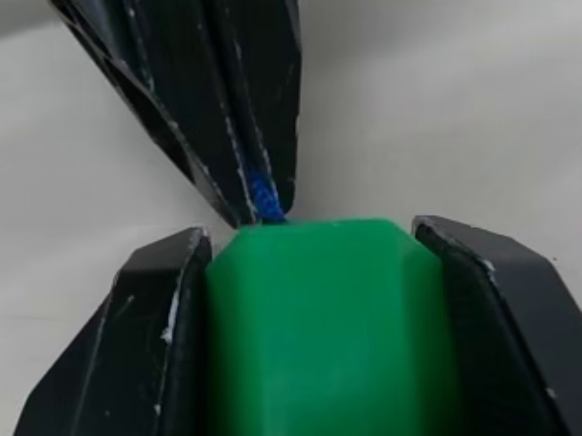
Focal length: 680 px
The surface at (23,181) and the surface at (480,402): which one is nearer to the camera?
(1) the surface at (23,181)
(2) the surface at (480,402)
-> 2
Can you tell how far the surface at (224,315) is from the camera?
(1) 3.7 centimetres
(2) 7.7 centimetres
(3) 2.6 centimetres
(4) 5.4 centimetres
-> 2
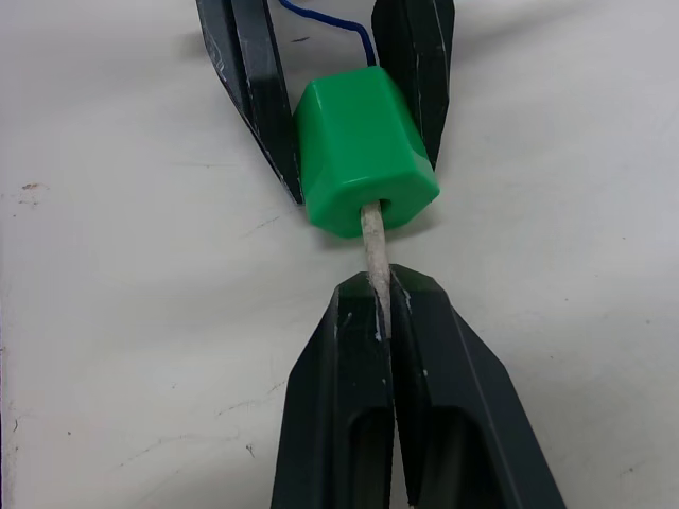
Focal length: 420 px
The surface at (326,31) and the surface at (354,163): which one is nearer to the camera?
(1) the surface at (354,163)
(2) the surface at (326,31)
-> 1
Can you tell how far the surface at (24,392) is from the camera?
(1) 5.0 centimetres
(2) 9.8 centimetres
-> 2
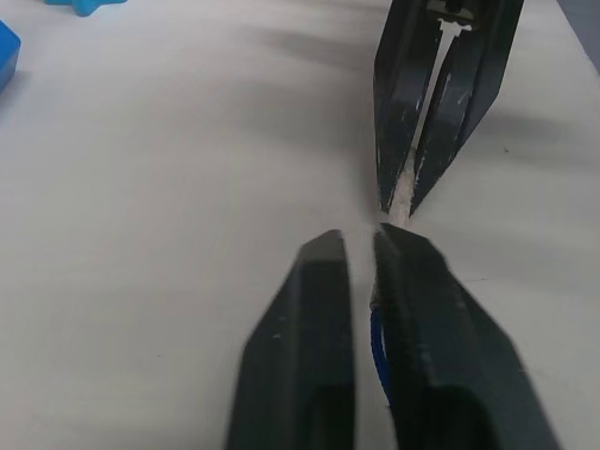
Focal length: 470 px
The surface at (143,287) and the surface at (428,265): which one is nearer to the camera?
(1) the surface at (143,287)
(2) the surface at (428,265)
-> 2
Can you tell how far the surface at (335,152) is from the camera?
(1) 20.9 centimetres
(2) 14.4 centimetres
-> 2
